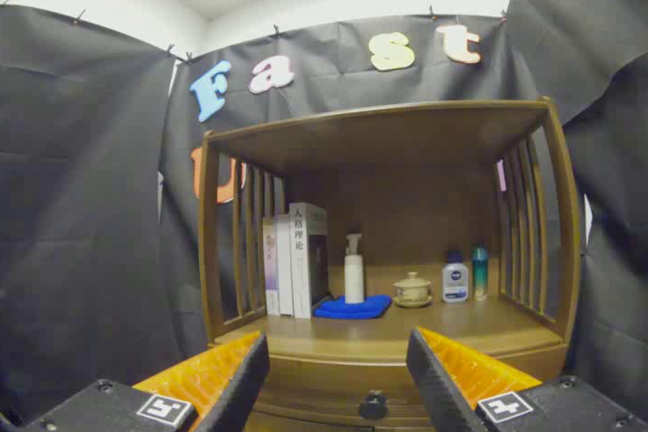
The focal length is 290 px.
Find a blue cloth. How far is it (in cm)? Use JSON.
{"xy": [333, 308], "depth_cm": 56.7}
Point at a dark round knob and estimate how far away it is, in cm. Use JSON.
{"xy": [373, 408], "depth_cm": 28.4}
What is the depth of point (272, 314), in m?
0.576
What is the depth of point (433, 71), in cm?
103.1
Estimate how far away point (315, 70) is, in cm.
114.1
